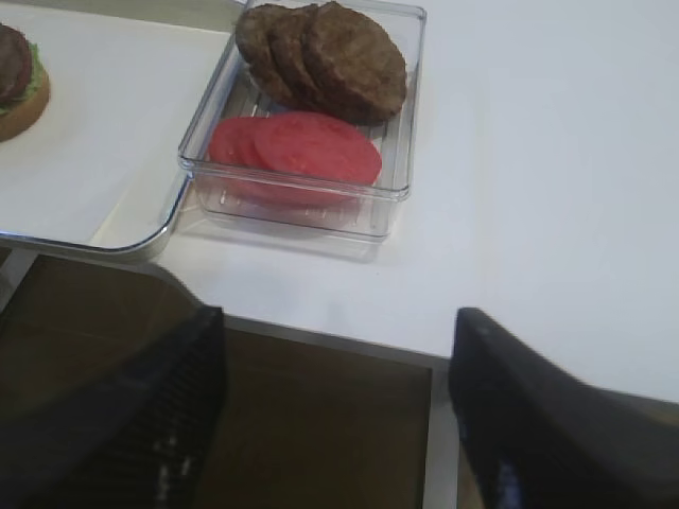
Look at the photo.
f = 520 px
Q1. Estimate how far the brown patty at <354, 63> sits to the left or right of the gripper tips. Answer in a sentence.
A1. Seen from the wrist camera, the brown patty at <354, 63> is offset from the fingertips by 0.011 m right.

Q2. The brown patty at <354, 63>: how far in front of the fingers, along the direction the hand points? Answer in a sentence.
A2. Along the tool axis, the brown patty at <354, 63> sits beyond the tool tip by 0.280 m.

